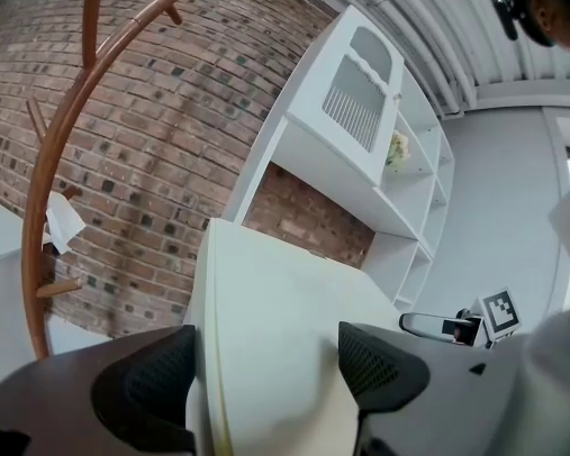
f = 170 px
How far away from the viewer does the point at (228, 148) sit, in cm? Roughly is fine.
56 centimeters
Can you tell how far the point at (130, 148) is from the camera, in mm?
406 millimeters
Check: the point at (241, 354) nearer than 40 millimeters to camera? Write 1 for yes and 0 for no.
0
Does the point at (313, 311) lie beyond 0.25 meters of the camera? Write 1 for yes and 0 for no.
0
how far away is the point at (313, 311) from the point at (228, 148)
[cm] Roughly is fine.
60 centimeters
